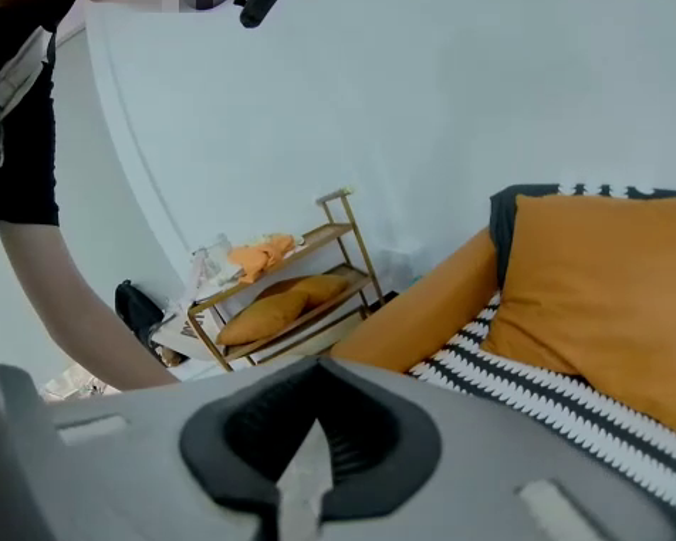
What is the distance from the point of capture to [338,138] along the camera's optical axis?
0.97 metres

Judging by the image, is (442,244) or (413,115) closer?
(413,115)

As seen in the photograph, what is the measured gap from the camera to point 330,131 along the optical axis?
3.096 ft

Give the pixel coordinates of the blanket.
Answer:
(574, 408)

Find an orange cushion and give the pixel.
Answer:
(631,303)

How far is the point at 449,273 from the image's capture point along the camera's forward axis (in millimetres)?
530

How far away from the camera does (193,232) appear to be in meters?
0.82

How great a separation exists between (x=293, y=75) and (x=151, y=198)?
2.914 ft

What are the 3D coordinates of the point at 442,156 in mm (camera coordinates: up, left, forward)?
(403, -387, 685)

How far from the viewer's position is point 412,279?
1.11 metres

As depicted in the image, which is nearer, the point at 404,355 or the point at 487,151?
the point at 404,355

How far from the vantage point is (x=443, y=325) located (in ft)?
1.67

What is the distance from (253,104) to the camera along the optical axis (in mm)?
772

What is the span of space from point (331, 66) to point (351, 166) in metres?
0.54

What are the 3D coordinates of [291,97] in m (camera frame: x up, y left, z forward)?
(0.828, 0.207, 0.826)

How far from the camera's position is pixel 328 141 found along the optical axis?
3.133ft

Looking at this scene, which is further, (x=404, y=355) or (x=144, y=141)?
(x=144, y=141)

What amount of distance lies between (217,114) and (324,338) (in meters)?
1.25

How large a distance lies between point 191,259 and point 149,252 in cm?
42.6
